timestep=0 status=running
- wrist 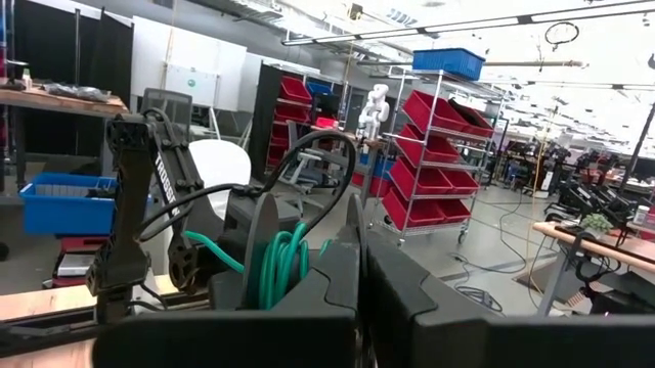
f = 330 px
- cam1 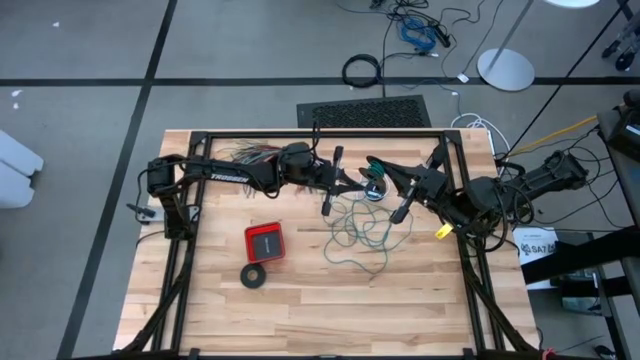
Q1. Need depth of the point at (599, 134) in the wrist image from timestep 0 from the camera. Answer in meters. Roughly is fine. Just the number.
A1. 4.7

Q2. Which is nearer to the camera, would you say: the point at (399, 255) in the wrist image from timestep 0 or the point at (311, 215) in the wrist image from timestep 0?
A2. point at (399, 255) in the wrist image from timestep 0

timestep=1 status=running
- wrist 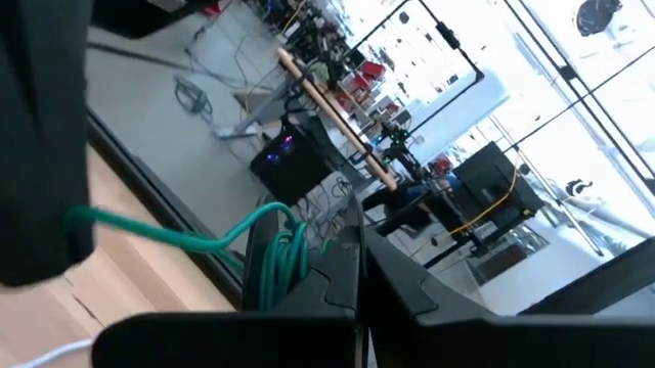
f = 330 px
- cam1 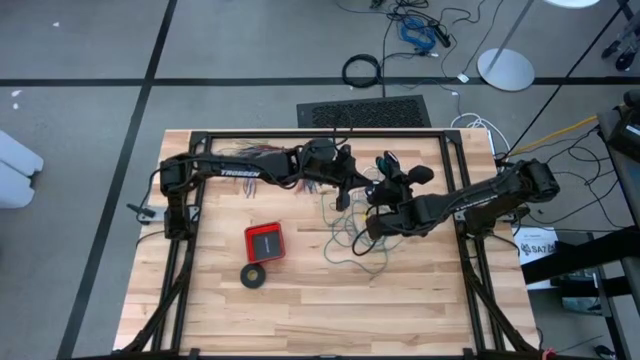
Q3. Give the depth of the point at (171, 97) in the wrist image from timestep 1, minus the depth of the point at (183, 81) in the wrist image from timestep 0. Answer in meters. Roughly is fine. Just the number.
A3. -1.9

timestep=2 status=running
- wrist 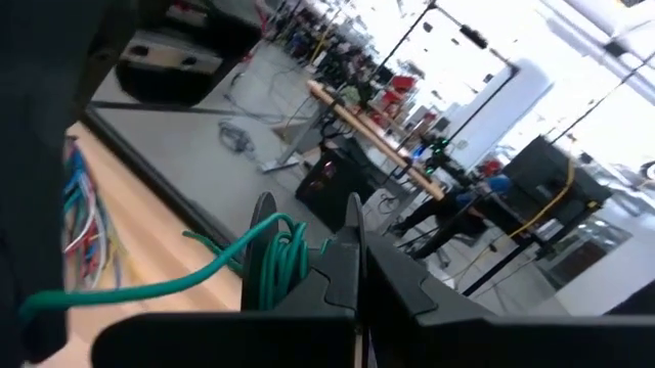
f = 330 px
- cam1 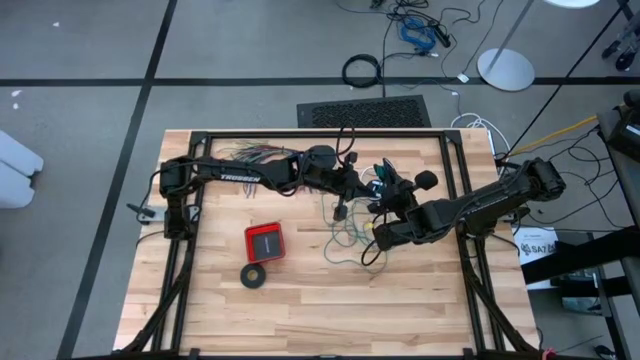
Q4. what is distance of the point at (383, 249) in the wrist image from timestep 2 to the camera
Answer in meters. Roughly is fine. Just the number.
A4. 0.1

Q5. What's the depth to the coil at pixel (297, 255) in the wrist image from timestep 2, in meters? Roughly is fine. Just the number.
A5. 0.1

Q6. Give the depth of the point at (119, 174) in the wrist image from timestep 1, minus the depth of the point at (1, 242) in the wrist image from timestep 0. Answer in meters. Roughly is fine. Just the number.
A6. -1.7

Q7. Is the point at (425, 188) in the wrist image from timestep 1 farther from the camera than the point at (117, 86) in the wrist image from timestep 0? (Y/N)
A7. N

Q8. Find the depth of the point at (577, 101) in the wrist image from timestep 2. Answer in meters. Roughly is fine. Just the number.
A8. 3.8

